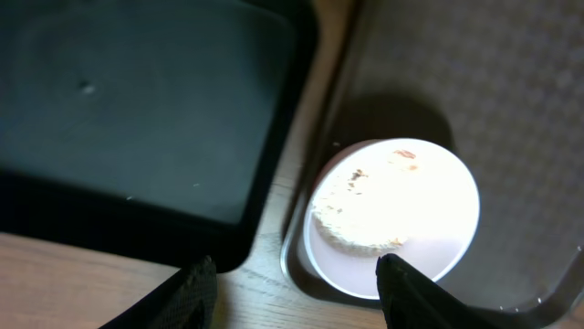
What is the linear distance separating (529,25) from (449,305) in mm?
246

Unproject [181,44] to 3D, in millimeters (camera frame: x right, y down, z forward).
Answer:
(-75, -80, 194)

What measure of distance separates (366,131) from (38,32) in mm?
226

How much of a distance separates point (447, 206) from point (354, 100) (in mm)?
108

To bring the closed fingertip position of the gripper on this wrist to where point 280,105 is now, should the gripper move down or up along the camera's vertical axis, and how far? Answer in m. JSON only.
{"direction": "up", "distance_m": 0.076}

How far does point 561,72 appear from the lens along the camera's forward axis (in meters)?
0.228

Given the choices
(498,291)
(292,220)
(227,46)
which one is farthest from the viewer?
(498,291)

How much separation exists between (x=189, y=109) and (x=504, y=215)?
0.924 feet

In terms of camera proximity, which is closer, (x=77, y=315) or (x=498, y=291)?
(x=77, y=315)

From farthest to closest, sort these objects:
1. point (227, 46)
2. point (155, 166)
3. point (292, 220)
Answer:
1. point (292, 220)
2. point (155, 166)
3. point (227, 46)

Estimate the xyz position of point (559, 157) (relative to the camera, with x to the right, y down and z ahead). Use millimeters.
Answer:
(228, -7, 252)

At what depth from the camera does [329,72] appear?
21.1cm

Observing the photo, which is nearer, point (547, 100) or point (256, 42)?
point (256, 42)

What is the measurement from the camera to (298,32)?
0.198 metres

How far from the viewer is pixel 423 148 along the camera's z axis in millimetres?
213

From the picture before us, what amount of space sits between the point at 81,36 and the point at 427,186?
0.870ft

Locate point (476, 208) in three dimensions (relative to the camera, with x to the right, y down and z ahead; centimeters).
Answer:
(12.9, 3.1, 20.8)

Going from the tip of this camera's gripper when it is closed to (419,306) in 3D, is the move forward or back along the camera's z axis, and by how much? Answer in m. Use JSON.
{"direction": "back", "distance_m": 0.032}

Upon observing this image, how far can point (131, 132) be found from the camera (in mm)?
208

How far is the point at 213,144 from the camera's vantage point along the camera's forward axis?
0.217 meters

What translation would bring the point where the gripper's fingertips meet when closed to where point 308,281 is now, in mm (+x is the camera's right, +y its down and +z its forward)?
(14, 67, 163)

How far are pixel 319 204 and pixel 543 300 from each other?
270mm

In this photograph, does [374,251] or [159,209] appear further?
[374,251]

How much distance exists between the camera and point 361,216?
237mm

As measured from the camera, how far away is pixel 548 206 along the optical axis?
0.267 meters

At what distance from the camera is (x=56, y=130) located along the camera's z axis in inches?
7.97

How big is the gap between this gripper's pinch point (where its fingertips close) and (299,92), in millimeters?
142
